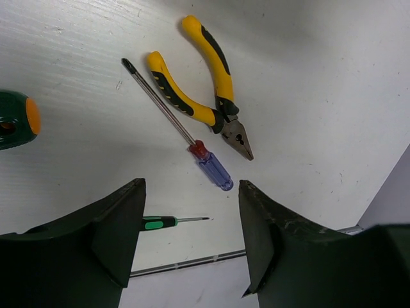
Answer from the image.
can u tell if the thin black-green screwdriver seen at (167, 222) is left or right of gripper Left
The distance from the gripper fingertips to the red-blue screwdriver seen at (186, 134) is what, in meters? 0.093 m
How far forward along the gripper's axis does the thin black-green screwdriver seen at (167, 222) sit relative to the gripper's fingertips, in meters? 0.032 m
